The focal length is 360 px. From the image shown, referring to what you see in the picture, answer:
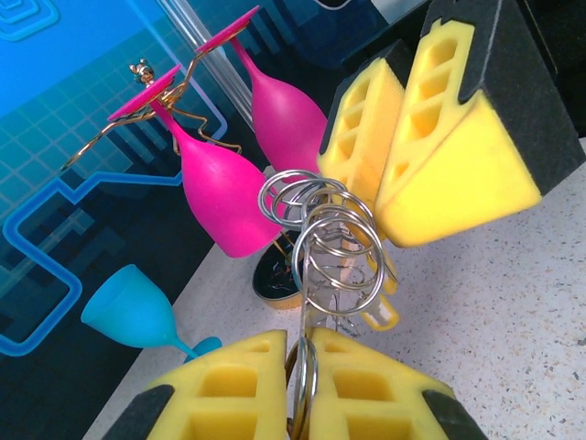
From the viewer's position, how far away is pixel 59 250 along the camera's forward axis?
55.3 centimetres

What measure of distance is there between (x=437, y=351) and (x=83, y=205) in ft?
1.860

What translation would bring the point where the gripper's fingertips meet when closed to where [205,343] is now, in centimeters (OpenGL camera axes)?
(-13.0, -14.7, -42.9)

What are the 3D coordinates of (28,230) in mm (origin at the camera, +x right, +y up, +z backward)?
(-395, -16, -527)

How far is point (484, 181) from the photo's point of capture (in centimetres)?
8.7

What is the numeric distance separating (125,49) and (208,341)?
0.566 meters

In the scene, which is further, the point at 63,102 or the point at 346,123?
the point at 63,102

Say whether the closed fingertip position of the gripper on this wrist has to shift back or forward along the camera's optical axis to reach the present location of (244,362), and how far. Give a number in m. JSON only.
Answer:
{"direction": "back", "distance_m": 0.020}

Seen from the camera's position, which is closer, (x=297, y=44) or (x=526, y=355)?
(x=526, y=355)

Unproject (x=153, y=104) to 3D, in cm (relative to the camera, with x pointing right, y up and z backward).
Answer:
(-11.6, 9.6, -29.4)

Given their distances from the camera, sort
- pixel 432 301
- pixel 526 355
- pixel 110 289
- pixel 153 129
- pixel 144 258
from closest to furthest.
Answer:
pixel 526 355 → pixel 432 301 → pixel 110 289 → pixel 144 258 → pixel 153 129

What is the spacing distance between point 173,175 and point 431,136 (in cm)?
69.6

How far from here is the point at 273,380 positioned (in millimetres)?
66

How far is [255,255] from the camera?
24.91 inches

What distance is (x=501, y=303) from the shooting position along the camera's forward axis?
1.041ft

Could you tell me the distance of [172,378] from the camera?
0.221ft

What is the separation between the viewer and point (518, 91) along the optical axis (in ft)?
0.282

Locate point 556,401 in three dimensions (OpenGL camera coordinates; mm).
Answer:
(183, -126, -246)

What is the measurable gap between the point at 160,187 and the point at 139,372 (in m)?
0.335

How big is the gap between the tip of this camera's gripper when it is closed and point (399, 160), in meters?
0.056

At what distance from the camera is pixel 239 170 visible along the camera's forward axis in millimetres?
325

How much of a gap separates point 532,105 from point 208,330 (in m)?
0.536

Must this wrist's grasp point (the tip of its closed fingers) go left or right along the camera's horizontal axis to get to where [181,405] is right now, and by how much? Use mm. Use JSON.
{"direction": "left", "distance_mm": 20}

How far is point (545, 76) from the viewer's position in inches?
3.67

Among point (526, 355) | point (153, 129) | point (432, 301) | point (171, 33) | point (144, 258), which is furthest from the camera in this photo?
point (171, 33)

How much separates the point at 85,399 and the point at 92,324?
8.94 inches

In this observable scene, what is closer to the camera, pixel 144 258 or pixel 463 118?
pixel 463 118
